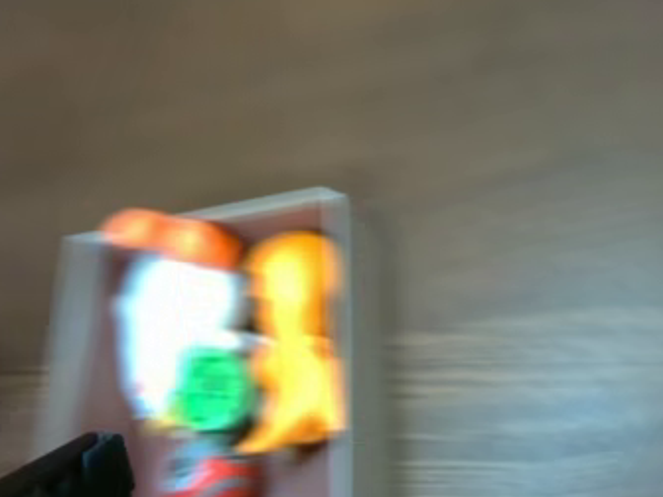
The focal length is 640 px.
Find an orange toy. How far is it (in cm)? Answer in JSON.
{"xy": [294, 261], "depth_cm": 43.0}
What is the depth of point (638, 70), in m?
0.482
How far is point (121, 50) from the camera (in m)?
0.662
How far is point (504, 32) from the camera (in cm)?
53.1
